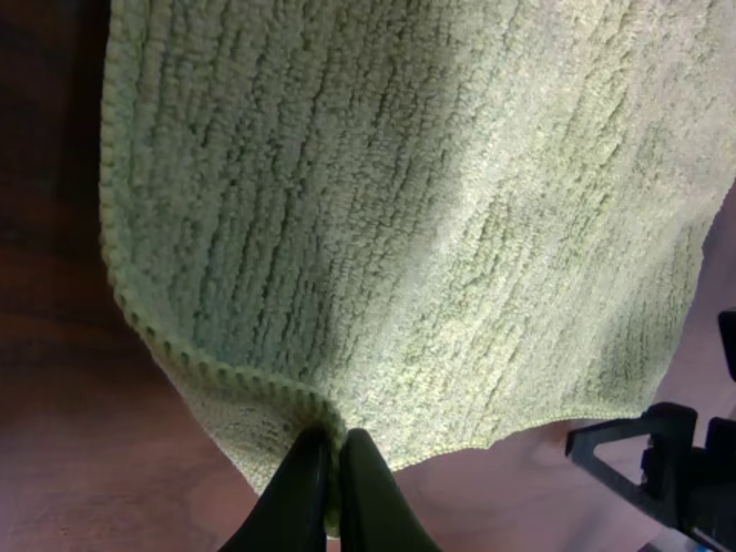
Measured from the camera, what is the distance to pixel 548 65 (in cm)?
13.1

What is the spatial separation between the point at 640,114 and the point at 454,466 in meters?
0.147

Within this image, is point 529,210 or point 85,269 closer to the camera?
point 85,269

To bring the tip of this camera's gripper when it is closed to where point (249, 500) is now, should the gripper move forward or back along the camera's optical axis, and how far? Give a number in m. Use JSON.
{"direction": "forward", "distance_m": 0.029}

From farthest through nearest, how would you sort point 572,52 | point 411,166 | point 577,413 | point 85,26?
point 577,413
point 572,52
point 411,166
point 85,26

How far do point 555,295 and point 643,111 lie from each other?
0.069m

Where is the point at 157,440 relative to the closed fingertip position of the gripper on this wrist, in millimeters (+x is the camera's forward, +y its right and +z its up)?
(2, -34, 1)

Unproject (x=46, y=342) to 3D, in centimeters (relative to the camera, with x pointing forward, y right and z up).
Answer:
(7.5, -5.1, -1.1)

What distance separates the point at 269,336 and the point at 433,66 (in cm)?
6.7

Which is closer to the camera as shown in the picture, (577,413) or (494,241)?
(494,241)

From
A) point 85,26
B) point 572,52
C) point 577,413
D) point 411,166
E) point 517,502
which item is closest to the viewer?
point 85,26

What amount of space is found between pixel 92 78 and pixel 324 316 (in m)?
0.067

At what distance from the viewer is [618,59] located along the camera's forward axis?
151 millimetres

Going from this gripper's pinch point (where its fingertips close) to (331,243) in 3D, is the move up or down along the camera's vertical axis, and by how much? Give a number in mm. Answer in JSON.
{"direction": "up", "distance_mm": 41}

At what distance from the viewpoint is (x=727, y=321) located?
0.279 m

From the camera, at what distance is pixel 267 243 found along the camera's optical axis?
9.7 cm

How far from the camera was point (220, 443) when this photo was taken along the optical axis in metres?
0.106

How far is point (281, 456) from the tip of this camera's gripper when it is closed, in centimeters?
2.2

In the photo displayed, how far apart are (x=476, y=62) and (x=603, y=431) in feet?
0.754

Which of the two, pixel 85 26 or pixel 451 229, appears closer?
pixel 85 26

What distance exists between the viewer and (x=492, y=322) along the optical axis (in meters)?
0.164

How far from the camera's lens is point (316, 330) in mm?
115

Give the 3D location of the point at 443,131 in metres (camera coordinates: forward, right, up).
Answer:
(0.116, 0.017, 0.033)

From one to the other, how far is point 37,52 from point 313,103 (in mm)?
45

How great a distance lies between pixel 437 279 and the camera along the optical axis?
0.138 metres

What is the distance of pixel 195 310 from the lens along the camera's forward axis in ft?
0.301

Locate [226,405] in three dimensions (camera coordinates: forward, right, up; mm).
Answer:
(99, -29, -26)
